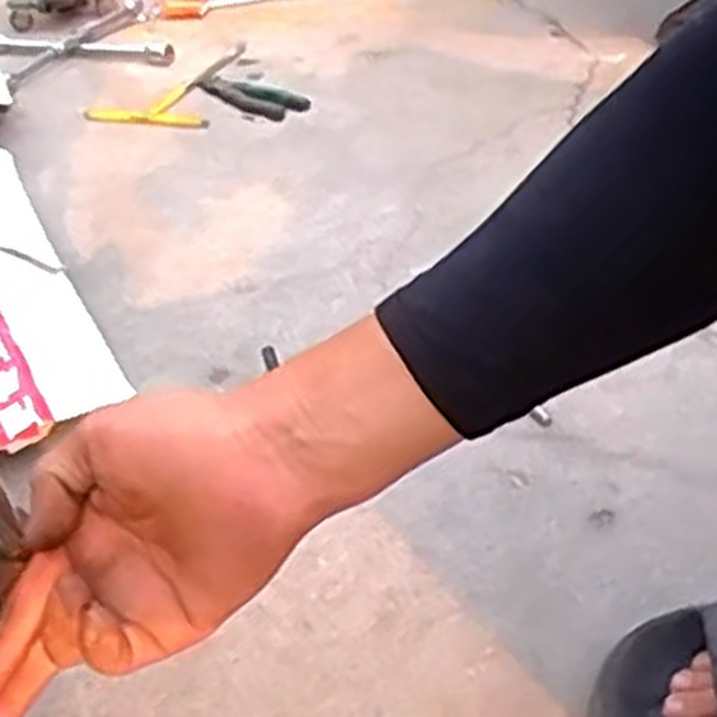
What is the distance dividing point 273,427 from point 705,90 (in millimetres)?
198

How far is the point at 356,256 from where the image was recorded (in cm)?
102.3

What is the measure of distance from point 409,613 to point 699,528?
7.55 inches

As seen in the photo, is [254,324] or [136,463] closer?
[136,463]

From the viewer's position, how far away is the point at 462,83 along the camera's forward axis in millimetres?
1396

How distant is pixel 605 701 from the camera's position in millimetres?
561

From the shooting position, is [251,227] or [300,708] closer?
[300,708]

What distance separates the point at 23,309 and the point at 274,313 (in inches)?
8.51

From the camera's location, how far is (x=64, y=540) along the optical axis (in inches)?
16.97

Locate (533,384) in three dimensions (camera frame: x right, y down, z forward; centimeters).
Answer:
(6.5, 0.9, 39.8)

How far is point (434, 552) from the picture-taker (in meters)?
0.685

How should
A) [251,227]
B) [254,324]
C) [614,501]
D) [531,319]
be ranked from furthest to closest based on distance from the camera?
1. [251,227]
2. [254,324]
3. [614,501]
4. [531,319]

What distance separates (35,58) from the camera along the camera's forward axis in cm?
154.0

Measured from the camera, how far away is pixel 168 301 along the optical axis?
3.206 ft

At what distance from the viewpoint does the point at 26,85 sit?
57.06 inches

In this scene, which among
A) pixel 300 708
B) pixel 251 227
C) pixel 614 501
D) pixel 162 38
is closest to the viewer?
pixel 300 708

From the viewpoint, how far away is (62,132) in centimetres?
133.3

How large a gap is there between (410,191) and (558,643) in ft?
2.009

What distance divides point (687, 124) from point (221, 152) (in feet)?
3.096

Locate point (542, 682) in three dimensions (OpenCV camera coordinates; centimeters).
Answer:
(10.1, 17.7, 60.2)

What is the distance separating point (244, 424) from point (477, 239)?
4.46 inches

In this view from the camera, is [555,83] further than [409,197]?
Yes

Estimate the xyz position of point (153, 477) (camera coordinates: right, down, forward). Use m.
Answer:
(-0.076, 0.043, 0.399)
